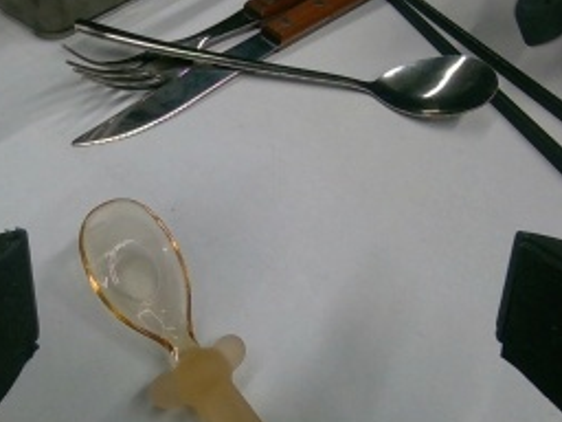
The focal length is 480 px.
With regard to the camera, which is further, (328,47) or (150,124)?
(328,47)

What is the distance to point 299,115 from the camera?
0.20 m

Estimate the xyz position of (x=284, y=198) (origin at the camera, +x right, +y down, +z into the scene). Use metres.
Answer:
(0.001, -0.004, 0.173)

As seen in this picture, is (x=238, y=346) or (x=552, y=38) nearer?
(x=238, y=346)

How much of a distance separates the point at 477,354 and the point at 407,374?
2.5 cm

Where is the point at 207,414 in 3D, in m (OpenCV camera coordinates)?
(-0.018, 0.049, 0.114)

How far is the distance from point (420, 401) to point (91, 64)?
17.7cm

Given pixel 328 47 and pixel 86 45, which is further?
pixel 328 47

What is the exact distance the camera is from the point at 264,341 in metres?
0.14

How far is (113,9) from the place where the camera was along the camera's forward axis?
224mm

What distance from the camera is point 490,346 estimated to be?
0.15 metres

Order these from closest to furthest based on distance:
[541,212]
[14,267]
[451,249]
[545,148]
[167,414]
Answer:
[14,267] < [167,414] < [451,249] < [541,212] < [545,148]

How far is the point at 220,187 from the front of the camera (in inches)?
6.70

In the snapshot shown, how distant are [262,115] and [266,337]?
97 mm

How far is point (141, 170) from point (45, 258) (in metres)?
0.05

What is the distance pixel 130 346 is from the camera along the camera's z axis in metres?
0.13

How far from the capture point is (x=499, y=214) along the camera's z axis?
0.19 metres

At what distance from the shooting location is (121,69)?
19.4 cm

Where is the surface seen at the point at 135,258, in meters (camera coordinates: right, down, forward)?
(-0.046, 0.015, 0.145)

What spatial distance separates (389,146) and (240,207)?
74 mm

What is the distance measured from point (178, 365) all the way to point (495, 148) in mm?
166

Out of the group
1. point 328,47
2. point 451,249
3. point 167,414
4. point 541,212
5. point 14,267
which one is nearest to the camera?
point 14,267

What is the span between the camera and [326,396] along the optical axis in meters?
0.13
